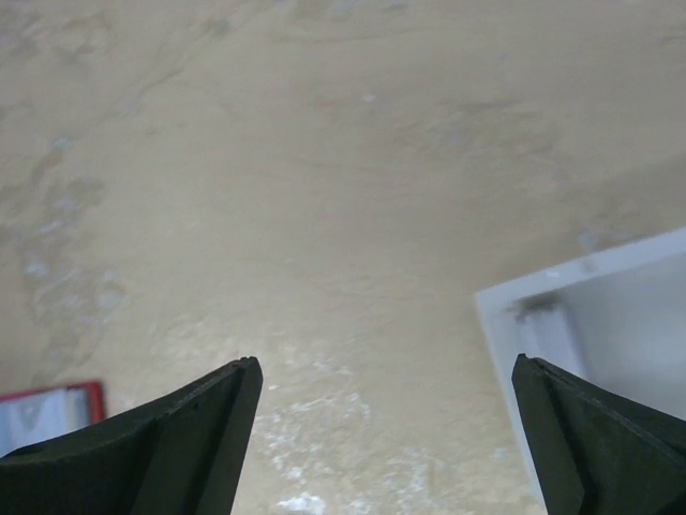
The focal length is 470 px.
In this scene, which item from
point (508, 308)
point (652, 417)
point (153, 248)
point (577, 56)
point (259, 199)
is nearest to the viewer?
point (652, 417)

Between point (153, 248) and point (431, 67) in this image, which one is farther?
point (153, 248)

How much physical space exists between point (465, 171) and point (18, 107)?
37.5cm

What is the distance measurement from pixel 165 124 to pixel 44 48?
0.459ft

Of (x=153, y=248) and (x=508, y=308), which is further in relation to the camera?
(x=153, y=248)

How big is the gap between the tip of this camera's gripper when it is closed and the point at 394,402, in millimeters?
168

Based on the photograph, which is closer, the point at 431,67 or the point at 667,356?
the point at 667,356

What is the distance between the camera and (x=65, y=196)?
395 mm

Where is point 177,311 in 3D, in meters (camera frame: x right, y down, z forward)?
(-0.120, 0.040, 0.355)

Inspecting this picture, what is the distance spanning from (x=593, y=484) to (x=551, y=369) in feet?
0.11

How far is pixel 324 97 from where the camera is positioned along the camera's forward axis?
1.089 ft

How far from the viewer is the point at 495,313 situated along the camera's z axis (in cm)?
26.0

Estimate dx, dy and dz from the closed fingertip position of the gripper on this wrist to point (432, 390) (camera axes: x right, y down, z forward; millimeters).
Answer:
(43, 57, 146)

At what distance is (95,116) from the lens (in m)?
0.39

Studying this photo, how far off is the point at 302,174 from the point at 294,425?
0.17m

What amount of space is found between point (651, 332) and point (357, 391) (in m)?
0.18

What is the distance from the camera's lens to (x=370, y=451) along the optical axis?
0.993 ft

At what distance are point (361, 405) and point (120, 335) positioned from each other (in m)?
0.19

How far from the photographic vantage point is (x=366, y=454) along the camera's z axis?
0.996ft

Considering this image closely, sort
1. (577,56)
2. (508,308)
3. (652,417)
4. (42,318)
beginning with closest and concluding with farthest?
(652,417)
(508,308)
(577,56)
(42,318)

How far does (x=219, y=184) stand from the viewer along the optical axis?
1.157 feet

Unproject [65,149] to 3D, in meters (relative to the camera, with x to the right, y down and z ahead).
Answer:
(-0.221, -0.087, 0.399)

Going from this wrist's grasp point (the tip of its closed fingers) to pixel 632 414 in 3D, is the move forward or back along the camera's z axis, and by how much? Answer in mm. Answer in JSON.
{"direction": "back", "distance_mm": 63}

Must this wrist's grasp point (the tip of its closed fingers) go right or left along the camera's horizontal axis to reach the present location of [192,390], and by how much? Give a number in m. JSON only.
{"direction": "left", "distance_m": 0.050}

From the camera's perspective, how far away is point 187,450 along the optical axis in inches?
3.88

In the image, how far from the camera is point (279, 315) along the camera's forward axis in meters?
0.33

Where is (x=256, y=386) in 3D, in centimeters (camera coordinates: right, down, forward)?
(-2.6, 4.0, 14.7)
